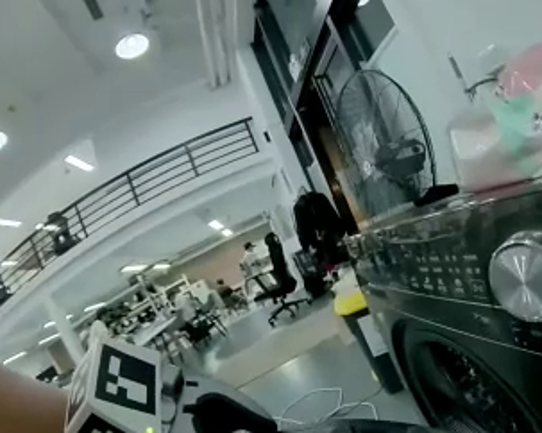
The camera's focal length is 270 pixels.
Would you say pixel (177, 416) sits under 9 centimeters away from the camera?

nope

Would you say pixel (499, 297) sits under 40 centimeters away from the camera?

yep

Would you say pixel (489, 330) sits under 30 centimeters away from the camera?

yep

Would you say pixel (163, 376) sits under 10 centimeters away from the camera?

nope

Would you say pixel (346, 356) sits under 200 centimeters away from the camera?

yep

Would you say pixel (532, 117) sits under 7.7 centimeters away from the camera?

nope

